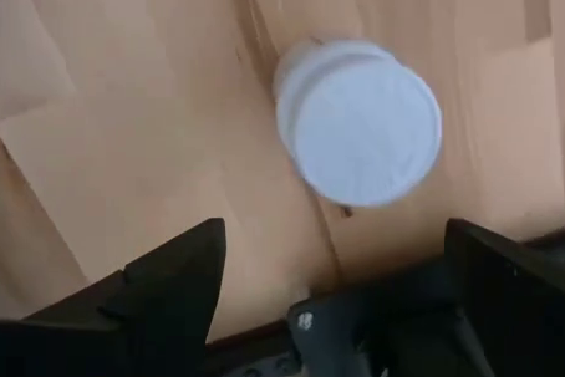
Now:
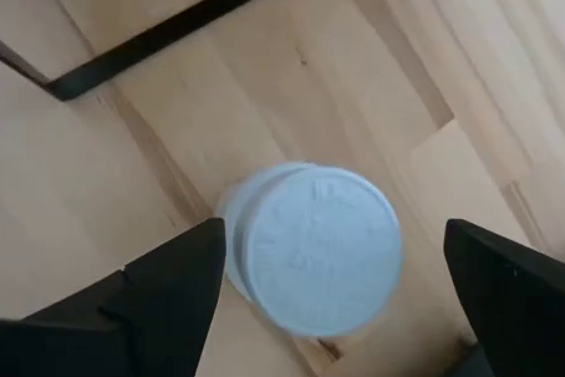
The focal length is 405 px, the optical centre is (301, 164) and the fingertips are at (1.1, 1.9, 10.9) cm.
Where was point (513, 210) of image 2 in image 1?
[563, 148]
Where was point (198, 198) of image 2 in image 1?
[268, 41]
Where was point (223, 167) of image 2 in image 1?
[298, 20]
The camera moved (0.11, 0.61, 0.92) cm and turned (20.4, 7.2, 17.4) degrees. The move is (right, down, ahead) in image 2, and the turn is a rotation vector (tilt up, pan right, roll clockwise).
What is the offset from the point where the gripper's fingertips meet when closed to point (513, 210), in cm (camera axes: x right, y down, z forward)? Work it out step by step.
In image 1: (563, 148)
Lens distortion: small, but the shift is too small to rely on once the turn is undone
Depth ≈ 22.0 cm
Right of the camera = (x - centre x) * depth / focal length = (513 - 301) * 22.0 / 405 = 11.5 cm
Down from the camera = (y - centre y) * depth / focal length = (210 - 164) * 22.0 / 405 = 2.5 cm
Offset = (right, down, depth) - fingertips = (11.5, 2.5, 22.0) - (1.1, 1.9, 10.9) = (10.4, 0.6, 11.1) cm
Would closing now pinch that exact spot? no
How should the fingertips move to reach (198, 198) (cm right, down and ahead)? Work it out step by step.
In image 1: (268, 41)
Lens distortion: small
With the camera's turn undone = (268, 41) rotated by (-20.4, -7.2, -17.4) degrees = (205, 209)
Shift in y = 209 - 198 = 11 px
Pixels from centre = 209 - 164 = 45 px
Depth = (focal length * move down - pixels from centre * move ahead) / shift = (405 * 0.61 - 45 * 0.92) / 11 = (247.05 - 41.4) / 11 = 205.65 / 11 = 18.7 cm
Right of the camera = (x - centre x) * depth / focal length = (198 - 301) * 18.7 / 405 = -4.8 cm
Down from the camera = (y - centre y) * depth / focal length = (198 - 164) * 18.7 / 405 = 1.6 cm
Offset = (right, down, depth) - fingertips = (-4.8, 1.6, 18.7) - (1.1, 1.9, 10.9) = (-5.9, -0.3, 7.8) cm
Would closing now pinch that exact spot? no
